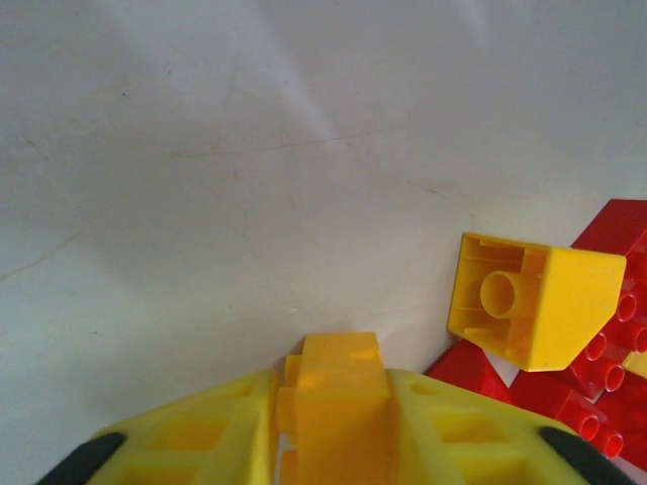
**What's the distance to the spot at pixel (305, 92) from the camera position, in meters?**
Approx. 0.10 m.

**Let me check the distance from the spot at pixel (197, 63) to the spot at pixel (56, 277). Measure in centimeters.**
Approx. 6 cm.

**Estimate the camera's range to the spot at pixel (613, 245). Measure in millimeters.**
Approx. 128 mm.

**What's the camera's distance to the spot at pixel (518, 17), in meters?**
Approx. 0.12 m.

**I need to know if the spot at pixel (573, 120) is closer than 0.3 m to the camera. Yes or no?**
Yes.

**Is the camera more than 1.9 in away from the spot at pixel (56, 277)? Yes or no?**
Yes.

